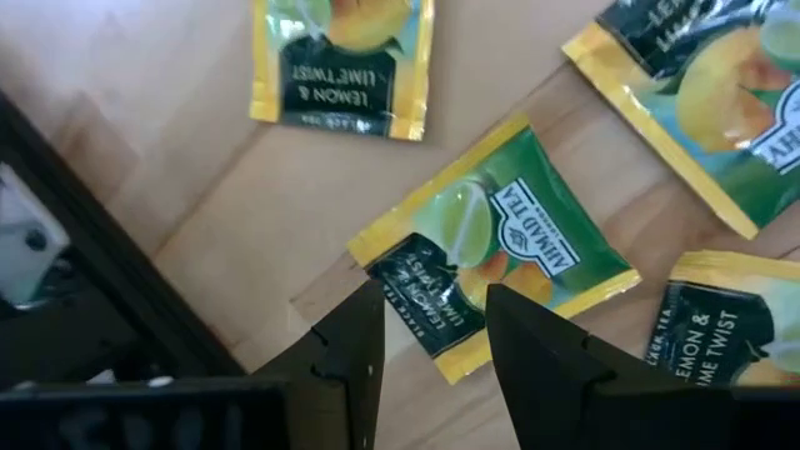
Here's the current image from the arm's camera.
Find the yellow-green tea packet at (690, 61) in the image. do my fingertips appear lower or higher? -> lower
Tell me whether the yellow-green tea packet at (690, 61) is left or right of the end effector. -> right
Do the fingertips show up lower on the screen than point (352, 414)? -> no
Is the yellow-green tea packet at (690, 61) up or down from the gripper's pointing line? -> up
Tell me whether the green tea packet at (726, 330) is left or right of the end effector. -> right
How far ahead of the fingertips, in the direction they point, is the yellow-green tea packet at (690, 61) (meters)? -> 0.03 m
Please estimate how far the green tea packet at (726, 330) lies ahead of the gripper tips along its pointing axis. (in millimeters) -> 17 mm
